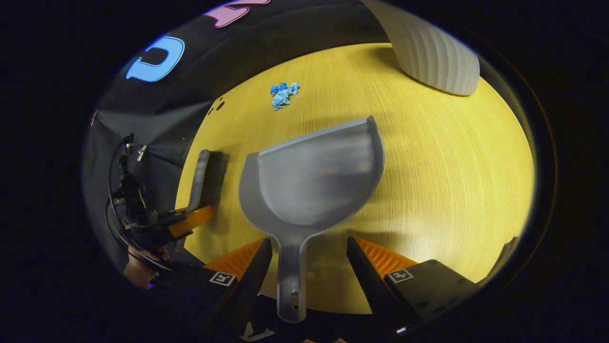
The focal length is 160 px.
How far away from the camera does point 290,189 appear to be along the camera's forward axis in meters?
0.213

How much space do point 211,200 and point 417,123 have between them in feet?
1.467

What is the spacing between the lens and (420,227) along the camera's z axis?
4.80 inches

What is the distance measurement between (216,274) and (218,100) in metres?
0.823

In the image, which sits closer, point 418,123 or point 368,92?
point 418,123

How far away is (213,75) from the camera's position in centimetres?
42.7

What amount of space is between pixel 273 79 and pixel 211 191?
16.43 inches

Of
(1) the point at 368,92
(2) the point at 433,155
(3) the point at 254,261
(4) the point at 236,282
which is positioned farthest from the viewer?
(1) the point at 368,92

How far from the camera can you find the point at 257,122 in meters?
0.331

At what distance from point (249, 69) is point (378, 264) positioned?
0.735m

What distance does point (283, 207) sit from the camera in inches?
8.13

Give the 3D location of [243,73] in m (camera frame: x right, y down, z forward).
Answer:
(-0.262, -0.490, 0.471)

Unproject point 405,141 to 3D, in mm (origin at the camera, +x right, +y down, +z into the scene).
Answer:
(130, -50, 163)

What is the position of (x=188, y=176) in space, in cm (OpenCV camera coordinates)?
(-43.6, 0.7, 44.8)

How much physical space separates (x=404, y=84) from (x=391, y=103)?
7.3 cm

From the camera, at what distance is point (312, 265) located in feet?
0.539

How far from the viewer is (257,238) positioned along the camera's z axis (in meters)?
0.221

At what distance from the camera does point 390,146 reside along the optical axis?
0.172m

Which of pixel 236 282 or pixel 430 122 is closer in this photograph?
pixel 236 282

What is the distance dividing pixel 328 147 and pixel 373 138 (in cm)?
6.4

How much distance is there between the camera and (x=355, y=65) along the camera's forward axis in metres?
0.258

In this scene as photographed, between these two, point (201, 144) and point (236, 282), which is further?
point (201, 144)

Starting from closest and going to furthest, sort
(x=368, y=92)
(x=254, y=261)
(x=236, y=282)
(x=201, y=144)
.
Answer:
(x=236, y=282) → (x=254, y=261) → (x=368, y=92) → (x=201, y=144)
